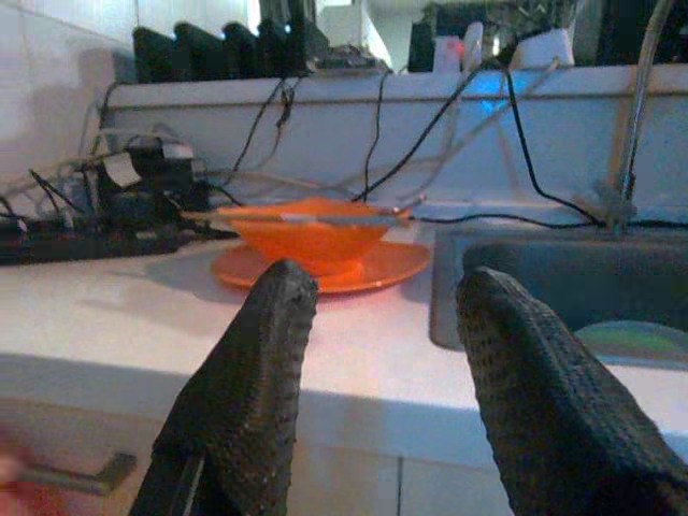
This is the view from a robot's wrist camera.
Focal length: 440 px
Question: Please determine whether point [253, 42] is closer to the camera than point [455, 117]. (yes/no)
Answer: no

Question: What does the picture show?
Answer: A dark two-fingered gripper reaches toward a white counter with an orange bowl on an orange plate, next to a sink and a tangle of black cables.

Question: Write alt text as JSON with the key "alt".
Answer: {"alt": "Gripper fingers in front of a kitchen counter with orange dishes, cables and a sink"}

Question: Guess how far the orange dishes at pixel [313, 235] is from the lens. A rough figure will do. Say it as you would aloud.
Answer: three hundred ninety-one millimetres

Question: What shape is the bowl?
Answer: It is round, with a wide rim and sides that narrow toward the base.

